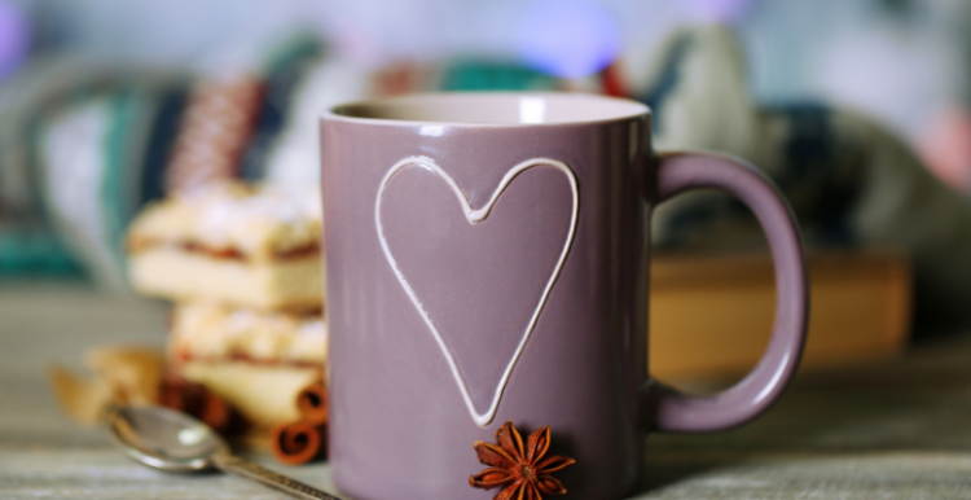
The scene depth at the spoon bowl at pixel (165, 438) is 0.352 m.
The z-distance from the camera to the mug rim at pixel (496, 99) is 0.355 m.
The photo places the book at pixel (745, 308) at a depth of 0.436 m.
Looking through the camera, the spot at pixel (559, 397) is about 0.307 m away.
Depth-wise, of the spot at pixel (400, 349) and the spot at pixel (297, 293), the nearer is the spot at pixel (400, 349).
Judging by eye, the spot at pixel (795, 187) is 0.464 m from the camera.
